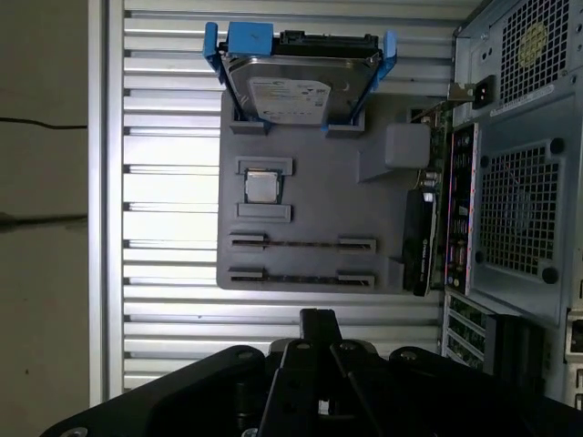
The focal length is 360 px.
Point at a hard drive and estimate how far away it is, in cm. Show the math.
Pixel: (292, 77)
Endpoints: (214, 69), (379, 81)
Span in pixels = √((379 − 214)² + (81 − 69)²) = 165 px
Actual span ≈ 11.1 cm
Distance = focal length × actual span ÷ span in pixels = 360 × 11.1 ÷ 165 = 24.2 cm
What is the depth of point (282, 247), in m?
0.37
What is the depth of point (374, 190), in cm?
36.9
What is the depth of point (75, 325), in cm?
117.9
